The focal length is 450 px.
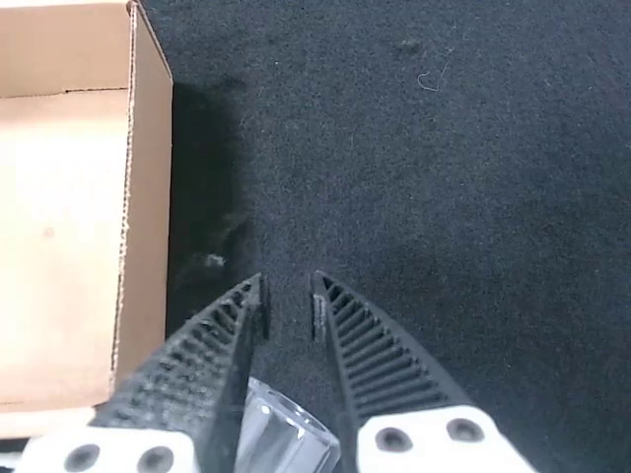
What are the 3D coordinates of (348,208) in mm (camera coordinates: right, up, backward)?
(16, 10, -193)

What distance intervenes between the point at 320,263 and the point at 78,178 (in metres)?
0.115

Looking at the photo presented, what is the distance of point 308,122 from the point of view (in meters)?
0.207

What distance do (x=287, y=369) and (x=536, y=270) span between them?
0.108m

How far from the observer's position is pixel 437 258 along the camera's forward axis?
18.5cm

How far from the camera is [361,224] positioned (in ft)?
0.626

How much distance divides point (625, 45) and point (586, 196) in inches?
3.27

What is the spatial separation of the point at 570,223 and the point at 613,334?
0.046 meters

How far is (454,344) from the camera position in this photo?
0.571ft

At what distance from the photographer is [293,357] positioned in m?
0.176

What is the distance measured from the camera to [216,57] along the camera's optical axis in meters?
0.221

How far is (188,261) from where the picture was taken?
19.0 cm

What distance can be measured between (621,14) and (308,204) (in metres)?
0.180

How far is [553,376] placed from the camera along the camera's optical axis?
169 millimetres

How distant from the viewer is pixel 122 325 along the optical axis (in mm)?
130

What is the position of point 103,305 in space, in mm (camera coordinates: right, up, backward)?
(-84, -30, -183)

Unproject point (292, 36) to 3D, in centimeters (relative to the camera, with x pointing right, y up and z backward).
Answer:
(-0.9, 9.6, -22.2)

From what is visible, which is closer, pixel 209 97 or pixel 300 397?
pixel 300 397

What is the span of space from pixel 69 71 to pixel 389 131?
0.482ft
